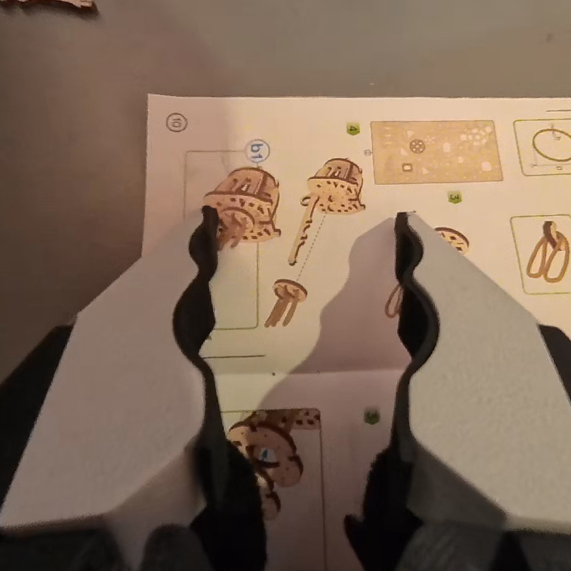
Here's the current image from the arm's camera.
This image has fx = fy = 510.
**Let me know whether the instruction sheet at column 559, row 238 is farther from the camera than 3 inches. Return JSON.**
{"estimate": true}

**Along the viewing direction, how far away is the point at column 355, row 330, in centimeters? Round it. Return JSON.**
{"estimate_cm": 15}

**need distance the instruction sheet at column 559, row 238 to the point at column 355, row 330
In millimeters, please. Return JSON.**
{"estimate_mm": 71}

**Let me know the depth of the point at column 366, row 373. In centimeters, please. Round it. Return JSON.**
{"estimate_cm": 15}

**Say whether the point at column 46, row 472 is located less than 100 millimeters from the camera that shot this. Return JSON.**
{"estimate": true}

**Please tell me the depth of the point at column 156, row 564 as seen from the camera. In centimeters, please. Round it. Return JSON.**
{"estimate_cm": 6}

